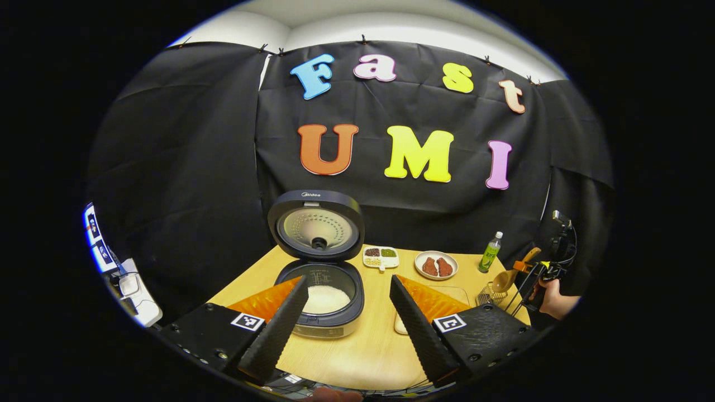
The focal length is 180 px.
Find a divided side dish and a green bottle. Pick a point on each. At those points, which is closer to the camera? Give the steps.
Divided side dish: pixel (380, 257), depth ≈ 69.0 cm
Green bottle: pixel (490, 252), depth ≈ 52.6 cm
Depths: 52.6 < 69.0
Closer to the camera: green bottle
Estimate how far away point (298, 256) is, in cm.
45.2
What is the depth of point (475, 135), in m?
0.701
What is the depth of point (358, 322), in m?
0.374
